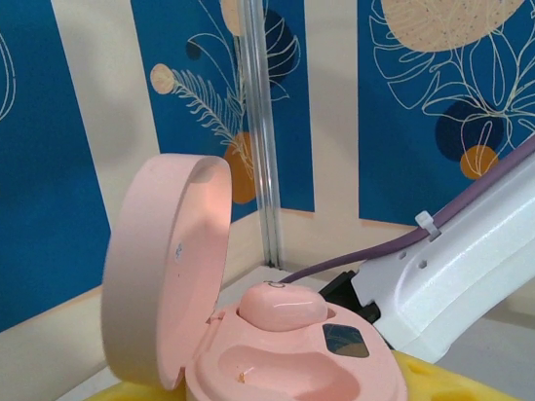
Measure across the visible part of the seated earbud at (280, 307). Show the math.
Actual span ≈ 2.0 cm
Edge pixels: (239, 304), (327, 312)
Span in the image = √((327 - 239)² + (312 - 304)²) = 88 px
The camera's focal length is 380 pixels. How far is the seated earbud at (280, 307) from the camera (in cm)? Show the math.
Distance from the camera = focal length · actual span / span in the image = 380 · 2.0 / 88 = 8.6 cm
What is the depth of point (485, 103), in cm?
62.8
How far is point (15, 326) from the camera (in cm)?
52.8
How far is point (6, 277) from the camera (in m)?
0.511
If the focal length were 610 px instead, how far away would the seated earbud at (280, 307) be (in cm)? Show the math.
Distance from the camera = focal length · actual span / span in the image = 610 · 2.0 / 88 = 13.9 cm
